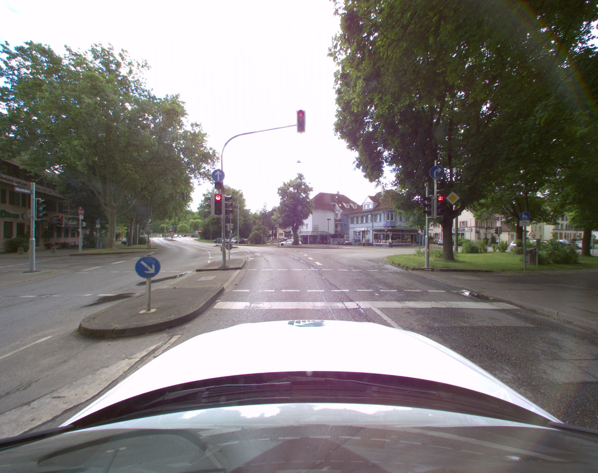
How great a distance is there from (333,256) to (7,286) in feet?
53.5

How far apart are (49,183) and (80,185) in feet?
13.7

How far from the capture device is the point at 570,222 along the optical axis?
1796 cm

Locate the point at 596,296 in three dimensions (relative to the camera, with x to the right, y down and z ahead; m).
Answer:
(7.61, 1.57, 5.81)

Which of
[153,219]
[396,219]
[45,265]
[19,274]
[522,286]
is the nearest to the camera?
[522,286]

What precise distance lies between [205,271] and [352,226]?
153 feet

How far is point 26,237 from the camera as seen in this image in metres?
23.3

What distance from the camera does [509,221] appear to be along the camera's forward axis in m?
23.7

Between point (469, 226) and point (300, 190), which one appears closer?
point (300, 190)

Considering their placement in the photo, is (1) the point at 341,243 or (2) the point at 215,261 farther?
(1) the point at 341,243

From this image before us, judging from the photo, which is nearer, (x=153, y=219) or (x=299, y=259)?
(x=299, y=259)

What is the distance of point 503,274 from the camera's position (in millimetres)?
9843

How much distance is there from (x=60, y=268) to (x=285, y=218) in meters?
28.1

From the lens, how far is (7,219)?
21.0m

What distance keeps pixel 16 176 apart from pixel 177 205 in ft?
51.1

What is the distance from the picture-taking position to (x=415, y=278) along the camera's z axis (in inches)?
332

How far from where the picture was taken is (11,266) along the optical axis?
13327mm

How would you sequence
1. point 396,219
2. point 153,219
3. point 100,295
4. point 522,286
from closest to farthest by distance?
point 100,295, point 522,286, point 396,219, point 153,219

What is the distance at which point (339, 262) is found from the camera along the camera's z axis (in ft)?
45.0

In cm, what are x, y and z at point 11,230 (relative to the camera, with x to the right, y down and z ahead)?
(-2858, -44, 2191)

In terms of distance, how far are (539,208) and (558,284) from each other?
22.2 meters

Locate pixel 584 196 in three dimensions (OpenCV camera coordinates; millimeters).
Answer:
(18126, -2482, 14427)

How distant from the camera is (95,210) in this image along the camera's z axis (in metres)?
27.7
